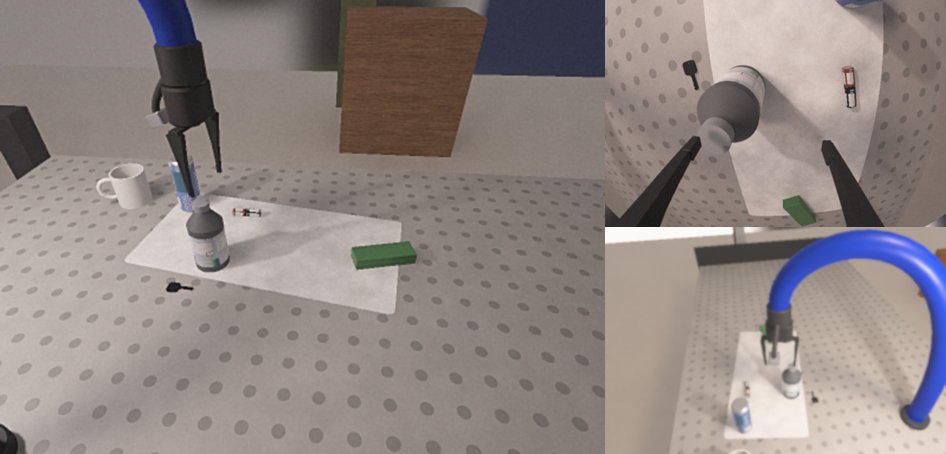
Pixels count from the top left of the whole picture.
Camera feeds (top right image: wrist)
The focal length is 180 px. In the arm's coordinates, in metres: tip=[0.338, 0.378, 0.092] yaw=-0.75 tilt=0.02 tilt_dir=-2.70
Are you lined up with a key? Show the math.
Key: pixel (691, 72)
Where the gripper would land: (769, 81)
Gap right in the image ≈ -0.125 m
Gap up in the image ≈ 0.016 m
Image right, in the arm's axes = (cos(yaw), sin(yaw)) = (cos(-0.75), sin(-0.75)) = (0.732, -0.682)
Image up, in the arm's axes = (-sin(yaw), cos(yaw)) = (0.682, 0.732)
Move = gap right · image right + gap up · image up = -0.125 · (0.732, -0.682) + 0.016 · (0.682, 0.732) = (-0.081, 0.097) m
Target = tip + move = (0.338, 0.378) + (-0.081, 0.097) = (0.257, 0.475) m
Distance to move = √((-0.081)² + 0.097²) = 0.126 m
Lined up (within 0.02 m)? 0.126 ≥ 0.02, so no
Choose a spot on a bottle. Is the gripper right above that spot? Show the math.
Bottle: pixel (730, 109)
Where the gripper would land: (769, 81)
Gap right in the image ≈ -0.030 m
Gap up in the image ≈ 0.007 m, ignoring height (the point only appears below the landing spot because of the viewpoint)
Image right, in the arm's axes = (cos(yaw), sin(yaw)) = (cos(-0.75), sin(-0.75)) = (0.732, -0.682)
Image up, in the arm's axes = (-sin(yaw), cos(yaw)) = (0.682, 0.732)
Move = gap right · image right + gap up · image up = -0.030 · (0.732, -0.682) + 0.007 · (0.682, 0.732) = (-0.017, 0.026) m
Target = tip + move = (0.338, 0.378) + (-0.017, 0.026) = (0.321, 0.404) m
Distance to move = √((-0.017)² + 0.026²) = 0.031 m
Lined up (within 0.02 m)? 0.031 ≥ 0.02, so no
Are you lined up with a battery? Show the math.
Battery: pixel (849, 86)
Where the gripper would land: (769, 81)
Gap right in the image ≈ 0.121 m
Gap up in the image ≈ 0.001 m
Image right, in the arm's axes = (cos(yaw), sin(yaw)) = (cos(-0.75), sin(-0.75)) = (0.732, -0.682)
Image up, in the arm's axes = (-sin(yaw), cos(yaw)) = (0.682, 0.732)
Move = gap right · image right + gap up · image up = 0.121 · (0.732, -0.682) + 0.001 · (0.682, 0.732) = (0.089, -0.082) m
Target = tip + move = (0.338, 0.378) + (0.089, -0.082) = (0.427, 0.296) m
Distance to move = √(0.089² + (-0.082)²) = 0.121 m
Lined up (within 0.02 m)? 0.121 ≥ 0.02, so no
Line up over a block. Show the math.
Block: pixel (799, 210)
Where the gripper would land: (769, 81)
Gap right in the image ≈ 0.071 m
Gap up in the image ≈ -0.304 m
Image right, in the arm's axes = (cos(yaw), sin(yaw)) = (cos(-0.75), sin(-0.75)) = (0.732, -0.682)
Image up, in the arm's axes = (-sin(yaw), cos(yaw)) = (0.682, 0.732)
Move = gap right · image right + gap up · image up = 0.071 · (0.732, -0.682) + (-0.304) · (0.682, 0.732) = (-0.155, -0.271) m
Target = tip + move = (0.338, 0.378) + (-0.155, -0.271) = (0.183, 0.107) m
Distance to move = √((-0.155)² + (-0.271)²) = 0.312 m
Lined up before the move (within 0.02 m)? 0.312 ≥ 0.02, so no
